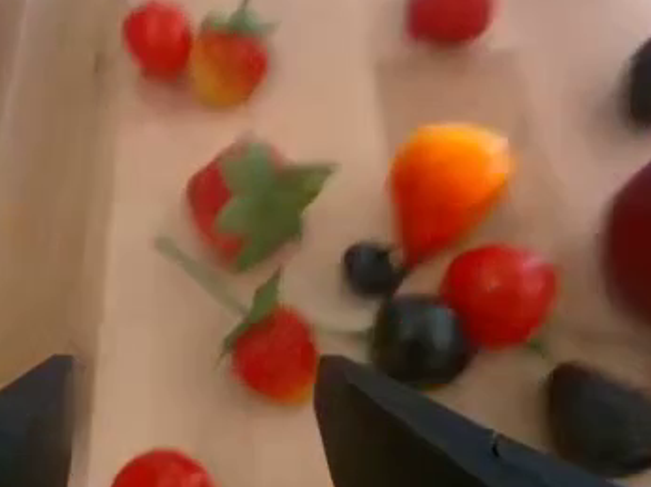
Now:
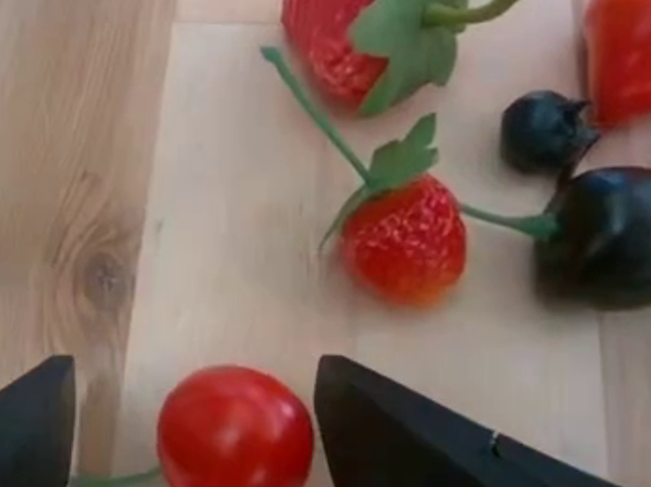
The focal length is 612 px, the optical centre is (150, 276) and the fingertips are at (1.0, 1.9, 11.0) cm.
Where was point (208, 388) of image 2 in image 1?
[143, 467]
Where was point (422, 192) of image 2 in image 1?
[280, 322]
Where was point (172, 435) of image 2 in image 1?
out of view
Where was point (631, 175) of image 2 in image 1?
[416, 301]
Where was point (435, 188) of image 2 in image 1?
[290, 318]
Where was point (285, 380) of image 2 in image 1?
[201, 460]
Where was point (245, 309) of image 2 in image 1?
[170, 411]
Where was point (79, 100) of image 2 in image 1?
[47, 268]
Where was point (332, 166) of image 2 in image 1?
[223, 306]
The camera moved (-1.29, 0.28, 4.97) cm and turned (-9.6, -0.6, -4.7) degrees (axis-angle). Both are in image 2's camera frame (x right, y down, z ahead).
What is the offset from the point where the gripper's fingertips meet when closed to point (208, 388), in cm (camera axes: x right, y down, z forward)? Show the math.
Match in image 1: (143, 467)
Lens distortion: small
Corrected for the turn = (143, 467) rotated by (9.6, 0.6, 4.7) degrees = (139, 358)
Disparity in x = 139 − 208 = -69 px
Pixels from centre = 139 − 150 = -11 px
Depth = (focal length × move right − pixels from centre × move ahead) / disparity = (612 × (-1.29) − (-11) × 4.97) / (-69) = (-789.48 − (-54.67)) / (-69) = -734.81 / (-69) = 10.6 cm
Right of the camera = (x − centre x) × depth / focal length = (208 − 150) × 10.6 / 612 = 1.0 cm
Down from the camera = (y − centre y) × depth / focal length = (388 − 276) × 10.6 / 612 = 1.9 cm
Offset = (right, down, depth) − fingertips = (1.0, 1.9, 10.6) − (1.0, 1.9, 11.0) = (0.0, 0.0, -0.4) cm
Would closing now pinch that exact spot? yes
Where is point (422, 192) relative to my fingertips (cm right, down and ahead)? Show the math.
Match in image 1: (280, 322)
Lens distortion: small
Corrected for the turn = (280, 322) rotated by (9.6, 0.6, 4.7) degrees = (287, 230)
Disparity in x = 287 − 422 = -135 px
Pixels from centre = 287 − 150 = 137 px
Depth = (focal length × move right − pixels from centre × move ahead) / disparity = (612 × (-1.29) − 137 × 4.97) / (-135) = (-789.48 − 680.89) / (-135) = -1470.37 / (-135) = 10.9 cm
Right of the camera = (x − centre x) × depth / focal length = (422 − 150) × 10.9 / 612 = 4.8 cm
Down from the camera = (y − centre y) × depth / focal length = (192 − 276) × 10.9 / 612 = -1.5 cm
Offset = (right, down, depth) − fingertips = (4.8, -1.5, 10.9) − (1.0, 1.9, 11.0) = (3.8, -3.4, -0.1) cm
Would closing now pinch that exact spot? no
